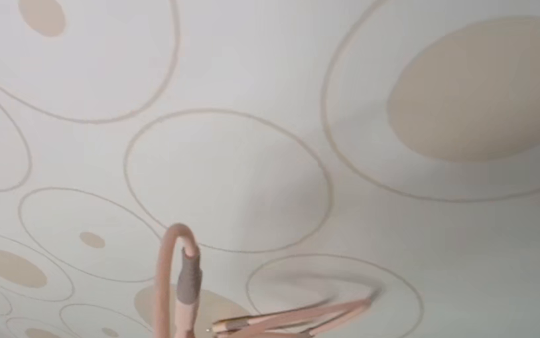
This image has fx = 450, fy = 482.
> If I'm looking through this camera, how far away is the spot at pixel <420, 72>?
The spot at pixel <420, 72> sits about 16.7cm away.
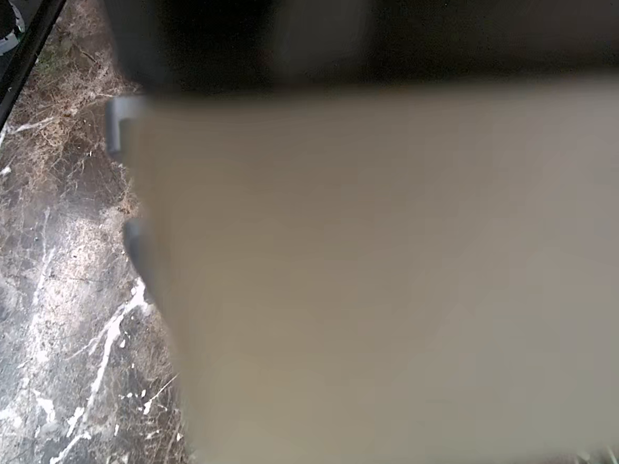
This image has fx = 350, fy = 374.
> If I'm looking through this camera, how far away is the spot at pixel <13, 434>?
The spot at pixel <13, 434> sits about 25.2cm away.
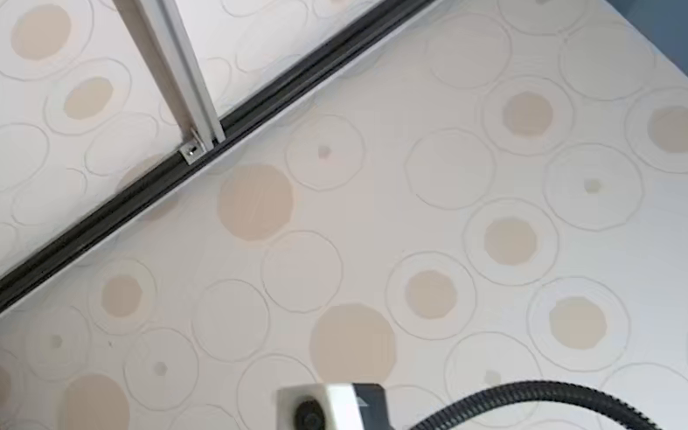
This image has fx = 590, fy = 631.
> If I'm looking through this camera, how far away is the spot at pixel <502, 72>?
The spot at pixel <502, 72> sits about 87.8cm away.
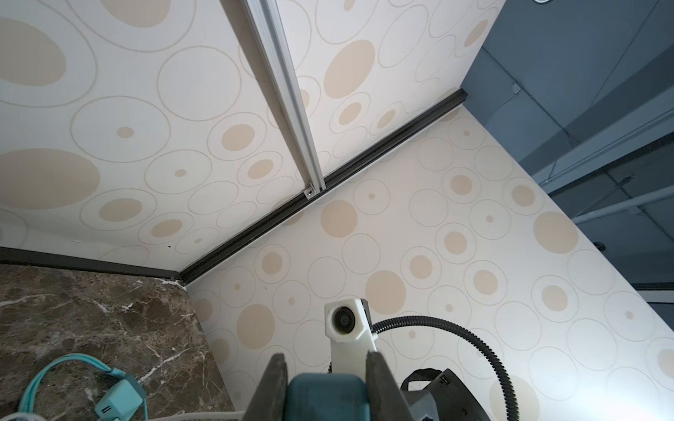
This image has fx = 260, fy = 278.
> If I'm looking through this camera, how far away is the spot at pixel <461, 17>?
The spot at pixel <461, 17> sits about 54.4cm away.
